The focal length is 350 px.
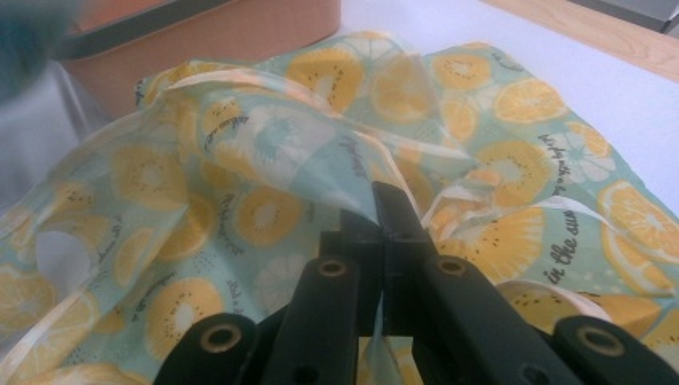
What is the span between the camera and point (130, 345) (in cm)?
18.6

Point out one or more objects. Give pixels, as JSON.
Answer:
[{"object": "bag", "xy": [242, 178]}]

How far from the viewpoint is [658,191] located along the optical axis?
226mm

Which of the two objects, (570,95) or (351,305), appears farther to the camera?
(570,95)

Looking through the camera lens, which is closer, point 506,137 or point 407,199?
point 407,199

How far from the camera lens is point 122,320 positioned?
193 mm

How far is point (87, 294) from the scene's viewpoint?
190mm

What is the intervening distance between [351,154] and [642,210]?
16.1 centimetres

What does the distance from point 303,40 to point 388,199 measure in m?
0.296

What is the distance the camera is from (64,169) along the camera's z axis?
173mm

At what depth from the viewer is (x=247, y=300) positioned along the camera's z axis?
0.194 metres

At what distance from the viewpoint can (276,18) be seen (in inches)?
12.30

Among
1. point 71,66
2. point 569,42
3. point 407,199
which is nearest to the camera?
point 407,199

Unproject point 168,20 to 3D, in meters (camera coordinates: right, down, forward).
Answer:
(-0.126, -0.128, 0.256)

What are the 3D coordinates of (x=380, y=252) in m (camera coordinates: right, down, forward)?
(0.010, 0.014, 0.083)

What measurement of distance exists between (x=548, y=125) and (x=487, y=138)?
37 mm

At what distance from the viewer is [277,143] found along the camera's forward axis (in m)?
0.116
